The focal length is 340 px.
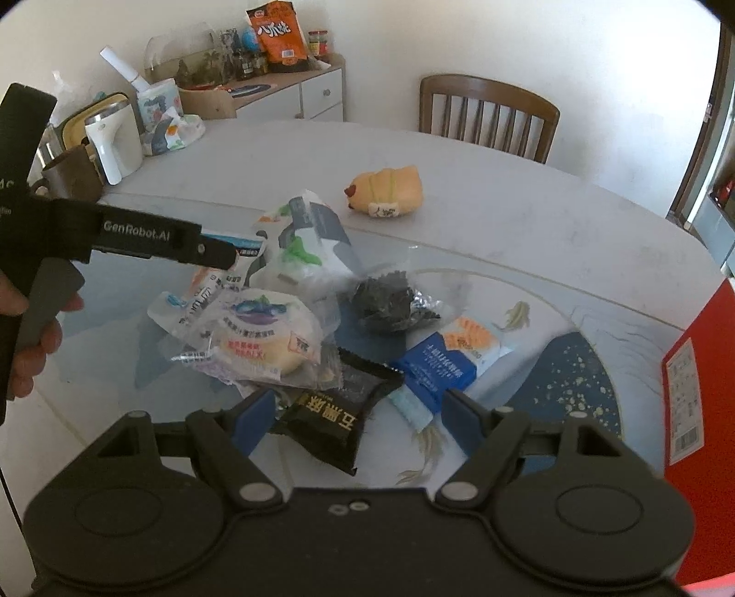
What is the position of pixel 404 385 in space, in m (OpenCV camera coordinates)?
(0.028, 0.047, 0.218)

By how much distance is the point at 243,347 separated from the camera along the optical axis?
179 mm

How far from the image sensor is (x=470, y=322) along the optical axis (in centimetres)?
23.5

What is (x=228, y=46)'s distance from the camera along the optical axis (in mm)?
812

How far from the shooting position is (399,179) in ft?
1.027

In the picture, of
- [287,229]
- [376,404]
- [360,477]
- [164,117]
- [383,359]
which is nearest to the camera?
[360,477]

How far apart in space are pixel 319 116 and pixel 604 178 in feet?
3.317

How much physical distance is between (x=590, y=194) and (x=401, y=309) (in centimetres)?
40.7

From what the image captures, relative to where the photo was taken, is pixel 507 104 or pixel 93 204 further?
pixel 507 104

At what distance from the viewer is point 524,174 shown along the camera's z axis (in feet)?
1.406

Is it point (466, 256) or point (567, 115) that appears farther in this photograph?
point (567, 115)

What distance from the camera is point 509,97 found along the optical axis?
837mm

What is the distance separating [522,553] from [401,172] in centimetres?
33.0

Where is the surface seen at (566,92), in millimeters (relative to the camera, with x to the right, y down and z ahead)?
(656, -706, 773)

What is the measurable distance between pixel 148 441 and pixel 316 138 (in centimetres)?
53.6

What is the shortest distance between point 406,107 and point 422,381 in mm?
1139

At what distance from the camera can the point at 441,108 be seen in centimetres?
97.4

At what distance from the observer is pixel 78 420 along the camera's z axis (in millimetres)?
189

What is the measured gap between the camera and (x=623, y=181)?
878 mm

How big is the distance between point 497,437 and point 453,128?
3.893ft

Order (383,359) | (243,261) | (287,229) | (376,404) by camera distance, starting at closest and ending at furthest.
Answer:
(376,404) < (383,359) < (287,229) < (243,261)

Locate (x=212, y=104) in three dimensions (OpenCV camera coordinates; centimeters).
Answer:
(-33.3, -46.9, 61.0)

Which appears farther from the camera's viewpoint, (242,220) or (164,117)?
(164,117)
